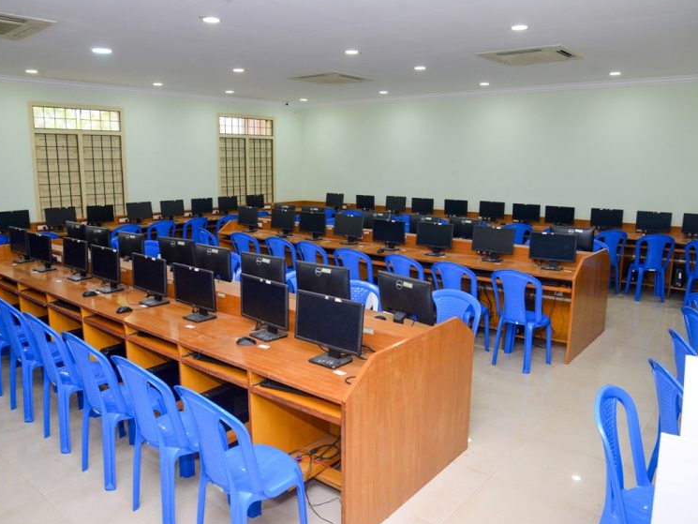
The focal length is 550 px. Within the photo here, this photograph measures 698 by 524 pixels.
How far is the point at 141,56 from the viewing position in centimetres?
645

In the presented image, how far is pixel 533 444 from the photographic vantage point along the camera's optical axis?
359 cm

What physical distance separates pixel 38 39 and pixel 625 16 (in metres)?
5.41

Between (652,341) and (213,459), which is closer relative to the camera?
(213,459)

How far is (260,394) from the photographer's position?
2.93 meters

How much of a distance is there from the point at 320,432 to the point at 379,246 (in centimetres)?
416

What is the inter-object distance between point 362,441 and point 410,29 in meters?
3.80

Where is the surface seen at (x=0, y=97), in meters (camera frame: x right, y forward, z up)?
(-5.16, 8.15, 2.43)

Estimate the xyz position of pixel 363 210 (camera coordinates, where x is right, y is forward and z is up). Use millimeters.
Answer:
(301, 11104, 1037)

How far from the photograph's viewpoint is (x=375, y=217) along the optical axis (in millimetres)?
7987

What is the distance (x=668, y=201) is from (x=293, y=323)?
7045mm

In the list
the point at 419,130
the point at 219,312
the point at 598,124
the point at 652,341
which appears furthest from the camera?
the point at 419,130

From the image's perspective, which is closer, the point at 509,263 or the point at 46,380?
the point at 46,380

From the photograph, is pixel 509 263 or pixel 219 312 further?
pixel 509 263

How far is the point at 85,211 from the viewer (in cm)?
928

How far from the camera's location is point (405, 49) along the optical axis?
589 centimetres

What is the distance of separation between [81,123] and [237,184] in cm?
335

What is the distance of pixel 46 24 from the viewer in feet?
15.9

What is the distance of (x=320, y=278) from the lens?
3792 mm

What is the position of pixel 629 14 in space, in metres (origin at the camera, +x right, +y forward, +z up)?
(2.23, 4.40, 1.97)

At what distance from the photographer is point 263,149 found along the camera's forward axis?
12.2 m

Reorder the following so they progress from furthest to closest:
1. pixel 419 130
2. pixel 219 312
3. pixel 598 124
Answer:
pixel 419 130 > pixel 598 124 > pixel 219 312

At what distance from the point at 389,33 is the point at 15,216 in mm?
6266
